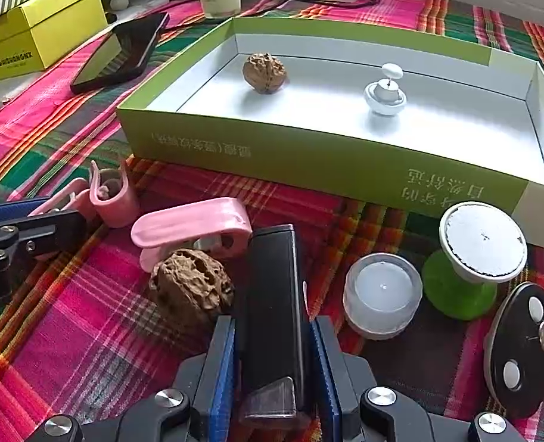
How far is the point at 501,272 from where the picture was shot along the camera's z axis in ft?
0.327

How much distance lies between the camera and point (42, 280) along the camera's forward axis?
155mm

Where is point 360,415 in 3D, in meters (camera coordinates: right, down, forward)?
(0.021, 0.044, 0.074)

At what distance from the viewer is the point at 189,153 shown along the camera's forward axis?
7.32 inches

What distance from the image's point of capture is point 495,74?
21.2cm

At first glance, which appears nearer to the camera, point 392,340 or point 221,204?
point 392,340

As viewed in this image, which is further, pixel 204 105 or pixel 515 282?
pixel 204 105

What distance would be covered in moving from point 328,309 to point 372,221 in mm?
47

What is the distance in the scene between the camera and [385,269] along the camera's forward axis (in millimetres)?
122

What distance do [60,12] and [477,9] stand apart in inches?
21.87

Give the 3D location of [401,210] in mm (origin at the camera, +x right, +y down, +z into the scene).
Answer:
(59, -5, 159)

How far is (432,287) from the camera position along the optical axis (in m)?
0.129

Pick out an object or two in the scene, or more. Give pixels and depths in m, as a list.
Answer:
- black bar [273, 313]: 0.110 m
- green box [332, 161]: 0.154 m
- walnut [192, 286]: 0.118 m

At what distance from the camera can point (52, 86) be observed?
1.061 feet

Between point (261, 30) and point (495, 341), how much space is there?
0.872 feet

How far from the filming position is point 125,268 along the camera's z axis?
0.509ft

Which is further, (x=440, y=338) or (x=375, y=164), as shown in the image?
(x=375, y=164)

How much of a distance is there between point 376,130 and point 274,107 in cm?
6.6
